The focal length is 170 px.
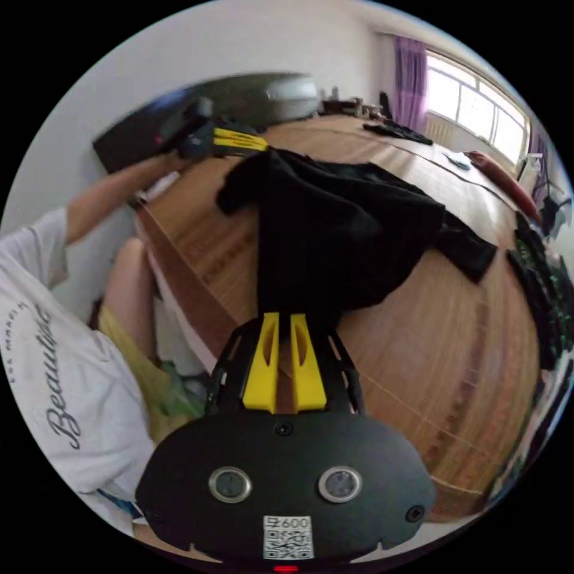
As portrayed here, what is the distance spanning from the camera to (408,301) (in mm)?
303

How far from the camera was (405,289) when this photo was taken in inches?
12.41

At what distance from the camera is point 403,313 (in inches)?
11.63
